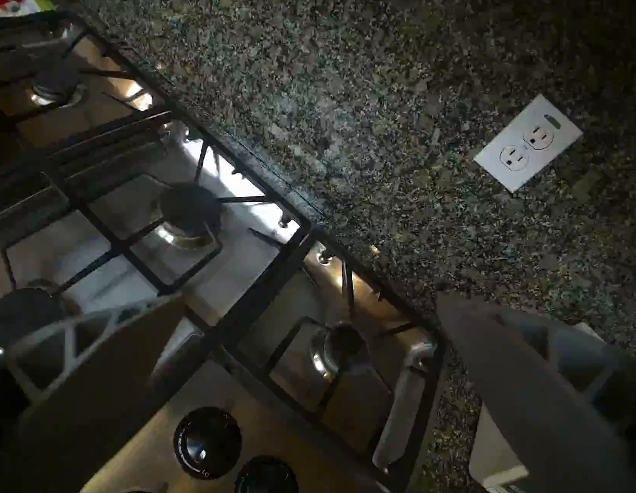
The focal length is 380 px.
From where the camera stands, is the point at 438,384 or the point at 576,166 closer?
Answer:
The point at 576,166.
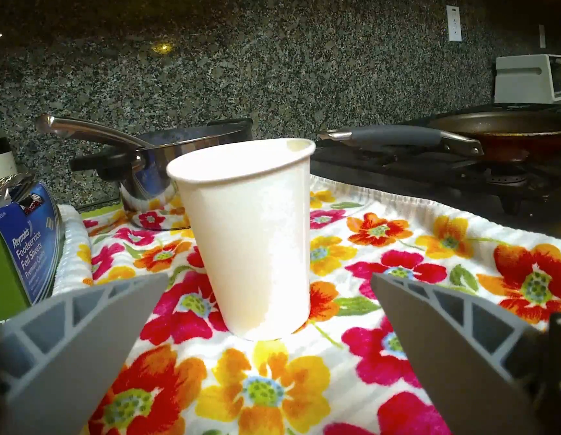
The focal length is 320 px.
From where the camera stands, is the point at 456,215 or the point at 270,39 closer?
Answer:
The point at 456,215.
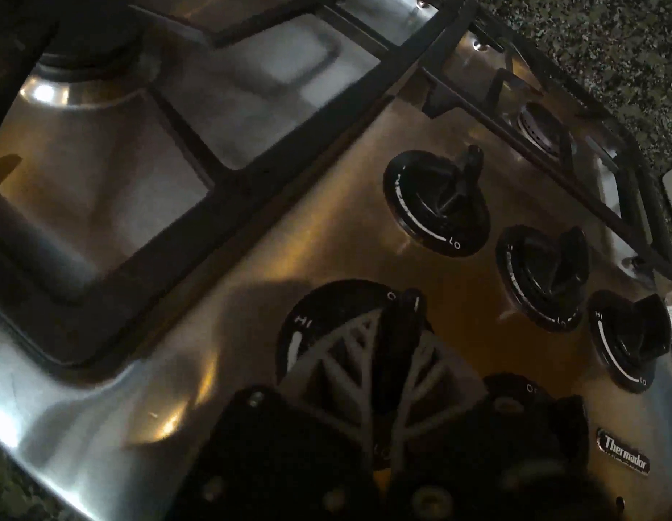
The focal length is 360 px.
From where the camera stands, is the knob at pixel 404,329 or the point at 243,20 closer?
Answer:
The knob at pixel 404,329.
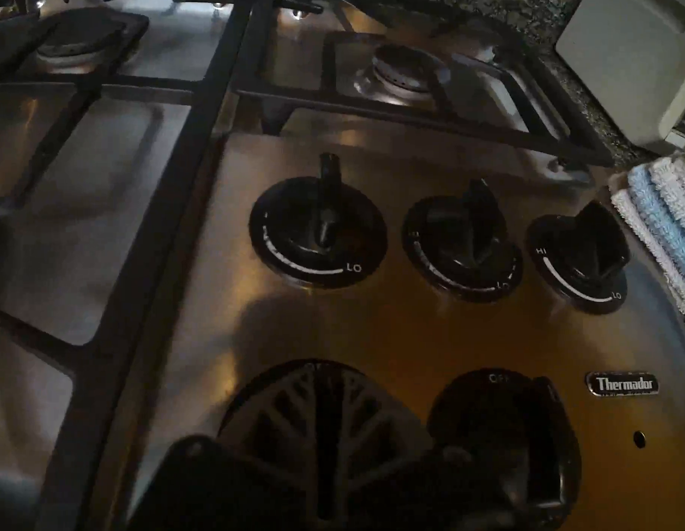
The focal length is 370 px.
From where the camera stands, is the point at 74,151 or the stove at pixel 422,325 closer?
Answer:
The stove at pixel 422,325.
